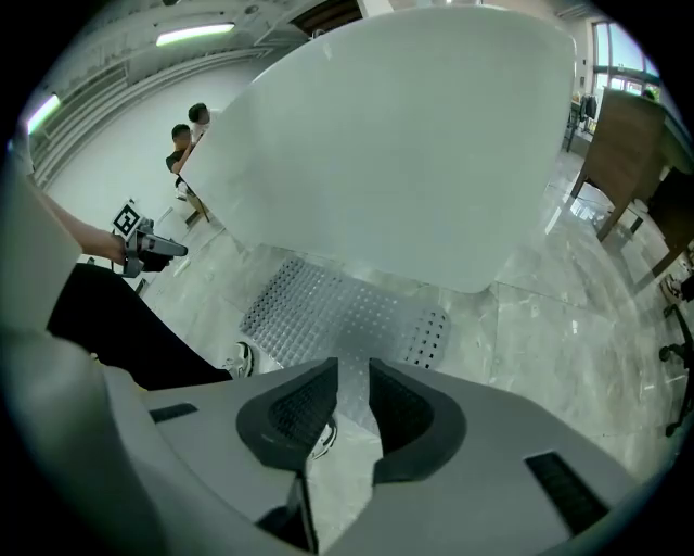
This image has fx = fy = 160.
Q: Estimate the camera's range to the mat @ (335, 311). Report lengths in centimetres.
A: 50.9 cm
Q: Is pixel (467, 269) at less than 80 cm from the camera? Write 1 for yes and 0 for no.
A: 1
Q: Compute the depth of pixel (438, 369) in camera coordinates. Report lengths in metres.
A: 0.344 m
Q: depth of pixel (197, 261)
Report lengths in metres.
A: 1.060 m
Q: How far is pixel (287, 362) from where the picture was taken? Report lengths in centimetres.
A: 44.8 cm
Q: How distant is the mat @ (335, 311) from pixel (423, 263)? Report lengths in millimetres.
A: 297 mm
